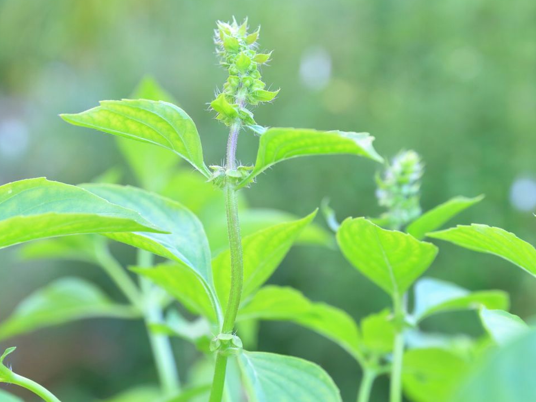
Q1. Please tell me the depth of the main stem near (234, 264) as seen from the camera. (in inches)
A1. 10.1 in

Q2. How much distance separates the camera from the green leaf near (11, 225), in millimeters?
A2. 239 mm

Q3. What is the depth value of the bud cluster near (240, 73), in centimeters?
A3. 26.5 cm

